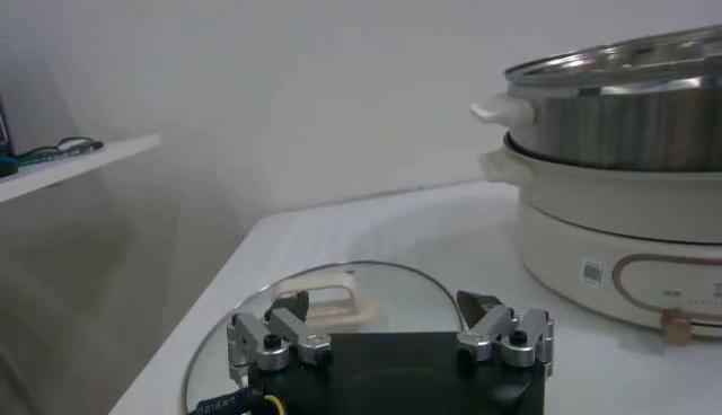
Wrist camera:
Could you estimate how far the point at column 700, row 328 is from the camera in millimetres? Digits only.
285

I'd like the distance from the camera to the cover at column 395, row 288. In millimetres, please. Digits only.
442

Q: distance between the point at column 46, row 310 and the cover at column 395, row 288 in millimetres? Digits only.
946

